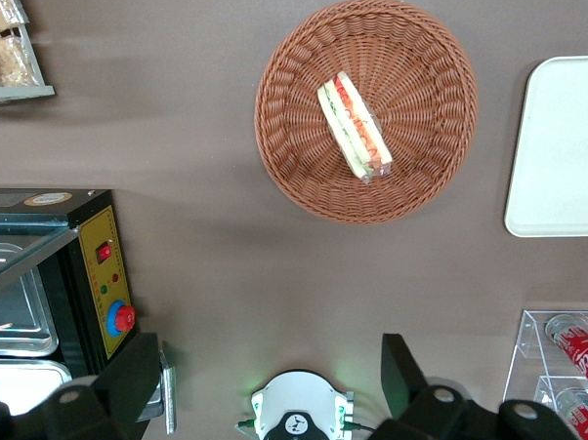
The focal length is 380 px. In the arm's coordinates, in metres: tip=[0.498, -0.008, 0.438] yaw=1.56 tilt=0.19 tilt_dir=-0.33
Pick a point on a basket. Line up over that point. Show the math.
Basket: pixel (299, 174)
Spot straight below the gripper: (308, 156)
Error right in the picture: about -0.013 m
Error up in the picture: about -0.025 m
Picture right, in the arm's axes = (cos(yaw), sin(yaw)) = (cos(1.56), sin(1.56)) = (0.011, 1.000)
Picture up, in the arm's axes = (-sin(yaw), cos(yaw)) = (-1.000, 0.011)
Move = error right * picture right + error up * picture up = -0.013 * (0.011, 1.000) + (-0.025) * (-1.000, 0.011) = (0.025, -0.013) m
Target = tip + move = (0.498, -0.008) + (0.025, -0.013) = (0.523, -0.021) m
Length of the move = sqrt(0.025^2 + (-0.013)^2) = 0.028 m
Lined up before the move (within 0.02 m)? 0.028 >= 0.02, so no
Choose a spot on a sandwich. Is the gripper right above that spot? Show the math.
Sandwich: pixel (355, 127)
Spot straight below the gripper: (308, 156)
Error right in the picture: about 0.061 m
Error up in the picture: about 0.052 m
Picture right, in the arm's axes = (cos(yaw), sin(yaw)) = (cos(1.56), sin(1.56)) = (0.011, 1.000)
Picture up, in the arm's axes = (-sin(yaw), cos(yaw)) = (-1.000, 0.011)
Move = error right * picture right + error up * picture up = 0.061 * (0.011, 1.000) + 0.052 * (-1.000, 0.011) = (-0.051, 0.062) m
Target = tip + move = (0.498, -0.008) + (-0.051, 0.062) = (0.447, 0.054) m
Length of the move = sqrt((-0.051)^2 + 0.062^2) = 0.080 m
Lined up (within 0.02 m)? 0.080 >= 0.02, so no
